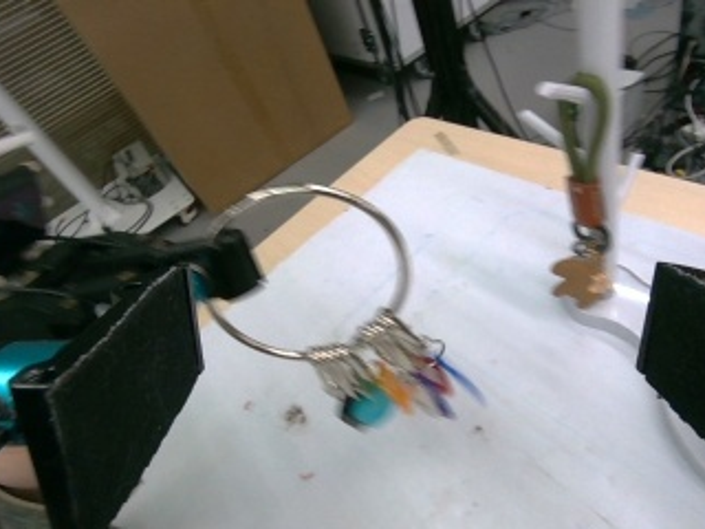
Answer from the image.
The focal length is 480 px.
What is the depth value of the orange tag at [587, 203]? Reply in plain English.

About 29.1 cm.

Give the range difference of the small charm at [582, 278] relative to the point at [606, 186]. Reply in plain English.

5.3 cm farther.

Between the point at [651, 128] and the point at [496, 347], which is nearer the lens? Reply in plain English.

Closer: the point at [496, 347]

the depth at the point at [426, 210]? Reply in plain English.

Its depth is about 53.4 cm.

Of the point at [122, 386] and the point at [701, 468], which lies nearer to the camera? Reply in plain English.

The point at [122, 386] is closer to the camera.

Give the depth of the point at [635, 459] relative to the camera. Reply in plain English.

Its depth is about 29.8 cm.

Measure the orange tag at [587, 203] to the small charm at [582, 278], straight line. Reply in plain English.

7.2 cm or so.

